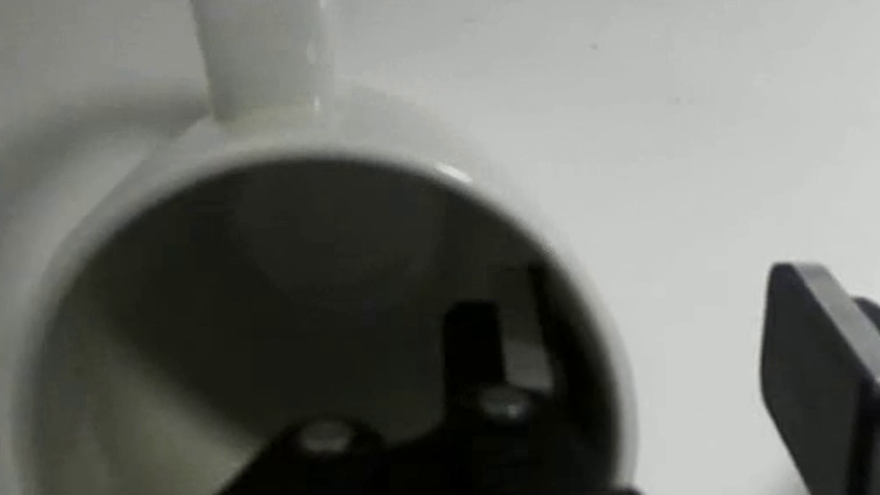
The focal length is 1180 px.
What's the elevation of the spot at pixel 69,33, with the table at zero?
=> It's 0 millimetres up.
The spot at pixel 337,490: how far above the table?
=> Its height is 117 millimetres.
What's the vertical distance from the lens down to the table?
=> The camera is at 221 millimetres.
